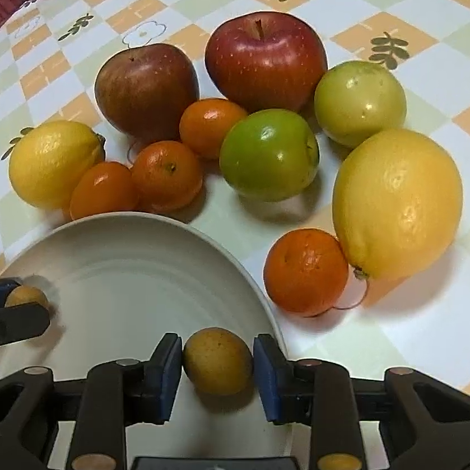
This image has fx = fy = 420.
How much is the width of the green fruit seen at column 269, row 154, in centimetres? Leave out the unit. 4.7
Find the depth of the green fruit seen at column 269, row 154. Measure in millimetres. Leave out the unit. 187
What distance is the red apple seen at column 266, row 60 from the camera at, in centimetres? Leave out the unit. 20.1
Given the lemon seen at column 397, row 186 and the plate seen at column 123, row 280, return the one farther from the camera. plate
